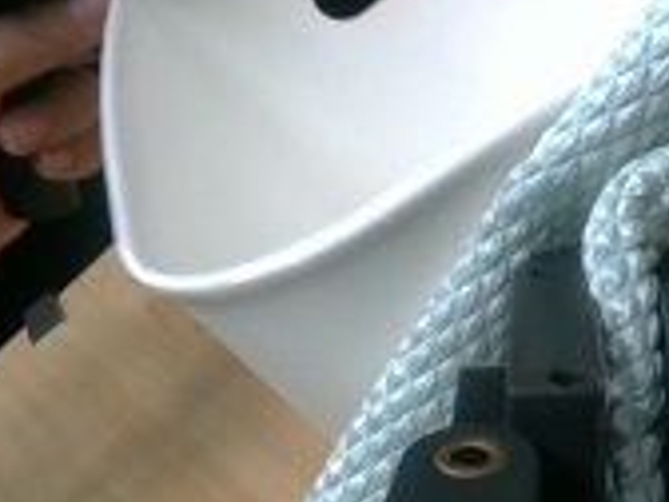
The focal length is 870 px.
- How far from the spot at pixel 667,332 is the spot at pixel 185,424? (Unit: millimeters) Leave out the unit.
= 314
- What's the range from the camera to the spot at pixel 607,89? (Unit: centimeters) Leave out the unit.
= 9.1
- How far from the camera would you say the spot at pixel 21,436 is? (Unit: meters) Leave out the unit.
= 0.451
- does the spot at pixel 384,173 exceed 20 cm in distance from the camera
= Yes
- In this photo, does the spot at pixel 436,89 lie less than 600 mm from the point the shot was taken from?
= Yes
